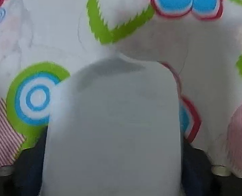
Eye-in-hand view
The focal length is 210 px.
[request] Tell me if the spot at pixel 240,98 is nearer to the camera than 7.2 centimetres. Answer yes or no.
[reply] no
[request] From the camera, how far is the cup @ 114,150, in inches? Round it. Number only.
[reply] 3
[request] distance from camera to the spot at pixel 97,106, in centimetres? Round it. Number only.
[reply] 8
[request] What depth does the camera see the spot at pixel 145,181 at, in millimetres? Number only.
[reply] 76
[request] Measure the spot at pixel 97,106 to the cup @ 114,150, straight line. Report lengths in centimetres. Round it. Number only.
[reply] 2
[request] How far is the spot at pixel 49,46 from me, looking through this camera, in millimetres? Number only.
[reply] 147
